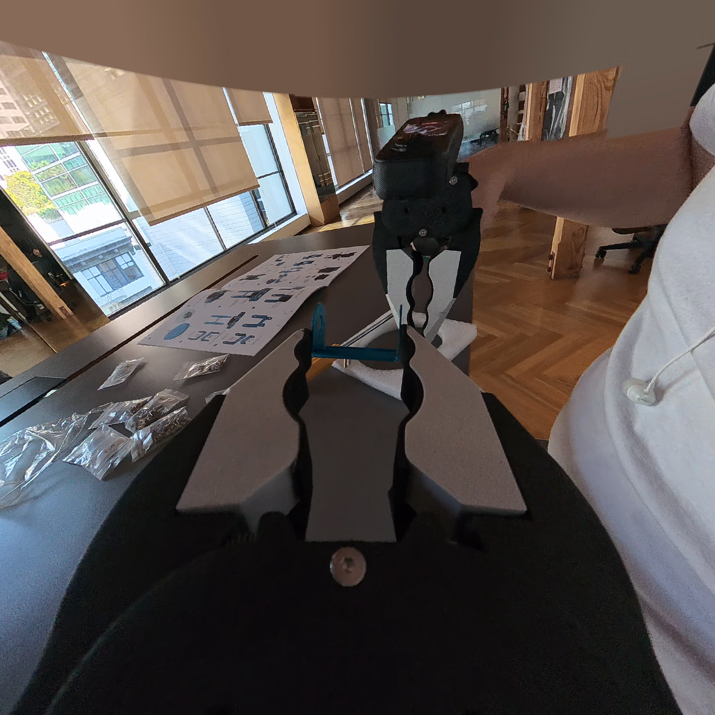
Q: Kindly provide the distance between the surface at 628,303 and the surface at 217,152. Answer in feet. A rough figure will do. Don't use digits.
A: seventeen feet
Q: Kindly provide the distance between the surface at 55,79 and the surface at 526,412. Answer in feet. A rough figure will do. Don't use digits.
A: fifteen feet
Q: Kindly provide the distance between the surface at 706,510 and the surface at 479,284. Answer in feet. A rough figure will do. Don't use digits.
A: nine feet
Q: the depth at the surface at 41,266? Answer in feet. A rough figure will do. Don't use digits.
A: eight feet
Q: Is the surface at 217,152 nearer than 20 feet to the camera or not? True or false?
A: true
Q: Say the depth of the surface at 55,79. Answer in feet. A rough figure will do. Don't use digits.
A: nine feet
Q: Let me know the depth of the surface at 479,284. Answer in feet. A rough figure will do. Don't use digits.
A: nine feet
